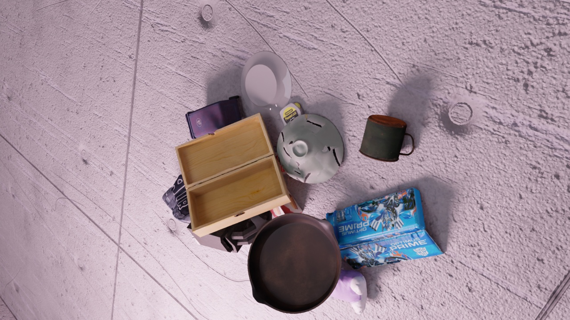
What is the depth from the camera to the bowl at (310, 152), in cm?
97.3
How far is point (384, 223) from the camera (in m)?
0.890
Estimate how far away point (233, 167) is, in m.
0.998
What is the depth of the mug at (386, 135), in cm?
86.3
